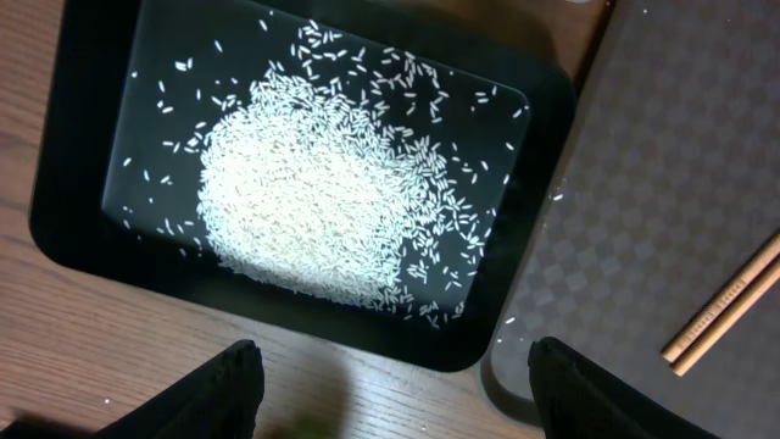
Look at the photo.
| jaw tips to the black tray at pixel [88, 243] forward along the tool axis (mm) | 141 |
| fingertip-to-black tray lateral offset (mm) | left by 189 |
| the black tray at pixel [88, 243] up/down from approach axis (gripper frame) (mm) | down by 48 |
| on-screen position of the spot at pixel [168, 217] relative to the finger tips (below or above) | above |
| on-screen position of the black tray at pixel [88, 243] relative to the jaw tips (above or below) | above |
